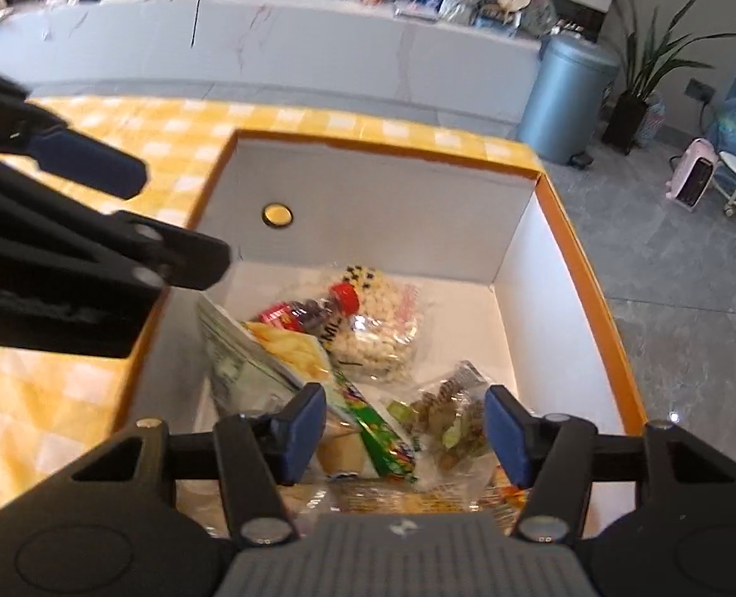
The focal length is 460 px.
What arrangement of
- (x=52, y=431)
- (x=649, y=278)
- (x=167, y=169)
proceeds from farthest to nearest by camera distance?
(x=649, y=278)
(x=167, y=169)
(x=52, y=431)

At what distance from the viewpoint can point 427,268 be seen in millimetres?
364

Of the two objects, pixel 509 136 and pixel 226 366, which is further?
pixel 509 136

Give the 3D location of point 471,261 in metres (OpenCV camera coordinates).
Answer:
(0.079, -0.028, 0.359)

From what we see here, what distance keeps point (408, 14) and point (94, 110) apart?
1184 millimetres

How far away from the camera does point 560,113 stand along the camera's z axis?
1.29 metres

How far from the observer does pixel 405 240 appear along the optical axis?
344 millimetres

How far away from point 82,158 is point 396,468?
0.701 feet

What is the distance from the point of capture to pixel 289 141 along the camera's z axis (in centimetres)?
28.7

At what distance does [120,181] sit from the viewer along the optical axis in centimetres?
16.6

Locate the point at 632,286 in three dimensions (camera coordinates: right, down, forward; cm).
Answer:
(65.7, -2.7, 105.3)

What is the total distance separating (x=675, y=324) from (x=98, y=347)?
1.19 m

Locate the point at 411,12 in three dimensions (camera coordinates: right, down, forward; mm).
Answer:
(127, -942, 1355)

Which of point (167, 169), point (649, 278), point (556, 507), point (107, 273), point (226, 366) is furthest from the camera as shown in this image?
point (649, 278)

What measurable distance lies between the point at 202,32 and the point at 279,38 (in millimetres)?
269

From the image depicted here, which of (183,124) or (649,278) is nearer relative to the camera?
(183,124)

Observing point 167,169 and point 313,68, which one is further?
point 313,68

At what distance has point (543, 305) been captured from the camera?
0.29 metres

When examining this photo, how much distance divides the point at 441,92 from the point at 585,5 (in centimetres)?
69.3

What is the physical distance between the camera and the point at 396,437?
263mm

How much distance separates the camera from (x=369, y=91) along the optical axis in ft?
4.87

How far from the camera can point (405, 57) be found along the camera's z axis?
138.8cm

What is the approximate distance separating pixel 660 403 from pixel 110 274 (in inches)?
39.39
